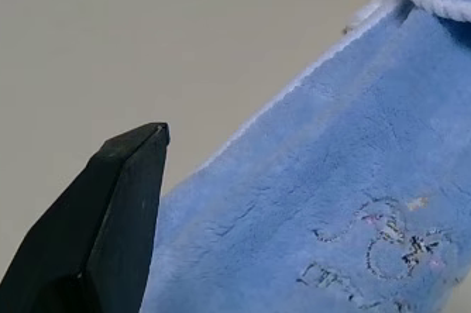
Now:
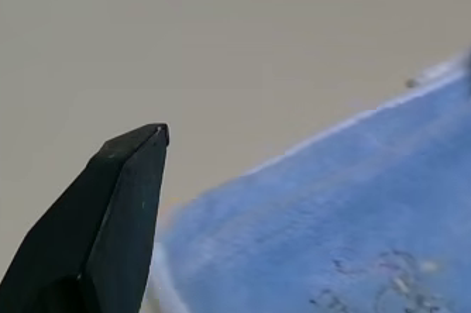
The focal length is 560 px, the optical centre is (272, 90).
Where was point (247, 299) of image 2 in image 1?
[226, 297]
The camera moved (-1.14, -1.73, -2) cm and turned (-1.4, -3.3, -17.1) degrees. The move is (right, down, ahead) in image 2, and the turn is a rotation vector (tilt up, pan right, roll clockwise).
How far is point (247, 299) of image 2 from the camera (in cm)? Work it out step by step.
Match in image 1: (226, 297)
Lens distortion: small
Corrected for the turn = (226, 297) rotated by (1.4, 3.3, 17.1) degrees = (202, 263)
Shift in x = 202 − 247 = -45 px
Pixels from centre = 202 − 272 = -70 px
Depth = (focal length × move right − pixels from centre × move ahead) ÷ shift = (560 × (-1.14) − (-70) × (-2)) ÷ (-45) = (-638.4 − 140) ÷ (-45) = -778.4 ÷ (-45) = 17.3 cm
